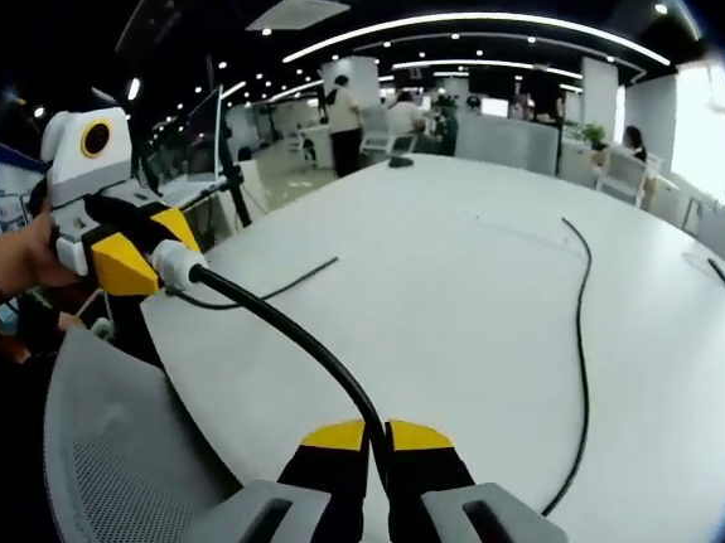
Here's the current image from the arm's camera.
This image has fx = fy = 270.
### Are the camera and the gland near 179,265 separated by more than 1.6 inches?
yes

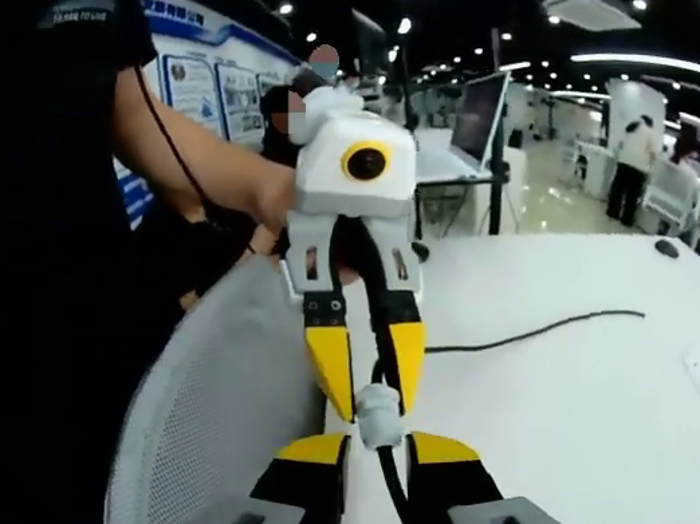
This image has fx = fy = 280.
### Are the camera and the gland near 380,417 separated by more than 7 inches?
no

